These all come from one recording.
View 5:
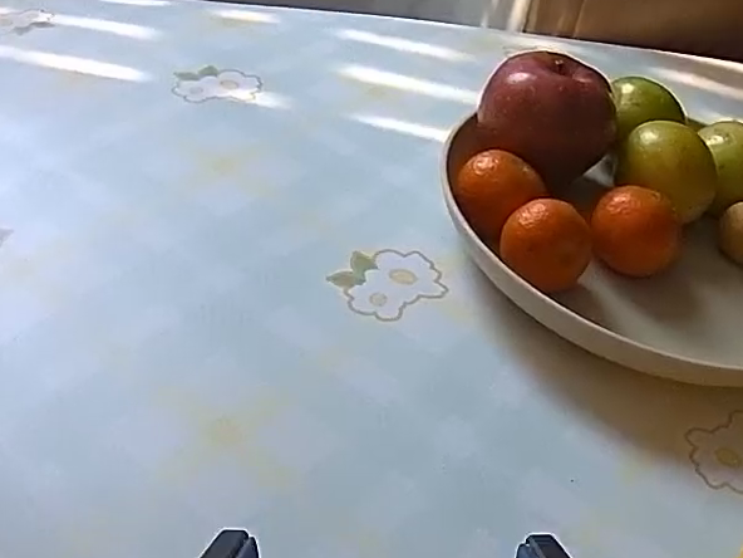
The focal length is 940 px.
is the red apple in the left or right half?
Right.
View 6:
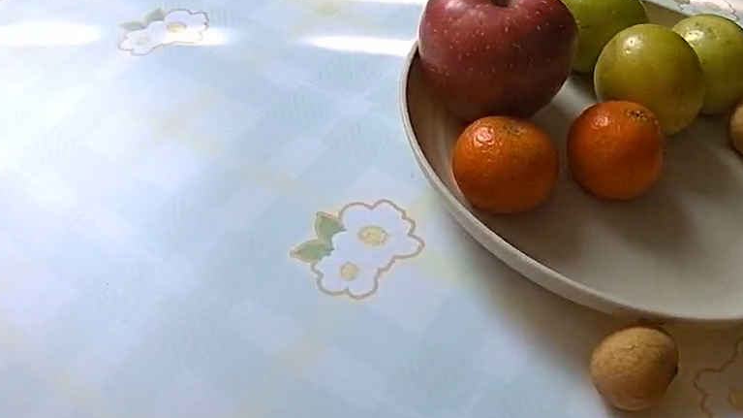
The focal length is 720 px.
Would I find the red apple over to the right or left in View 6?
Right.
